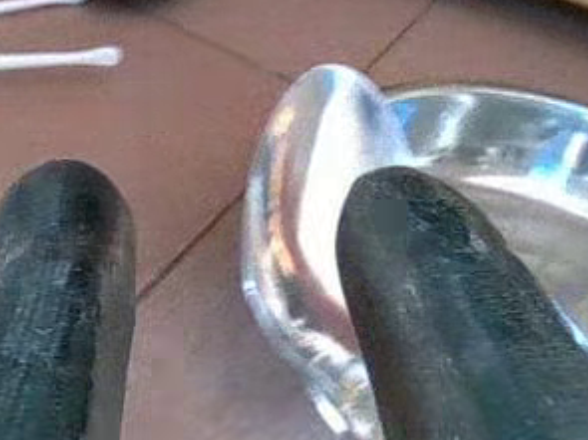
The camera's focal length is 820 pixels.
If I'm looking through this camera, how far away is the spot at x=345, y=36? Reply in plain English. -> I'd estimate 325 mm.
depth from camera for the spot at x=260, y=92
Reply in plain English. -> About 289 mm.
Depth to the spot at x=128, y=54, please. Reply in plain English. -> It's roughly 288 mm from the lens.
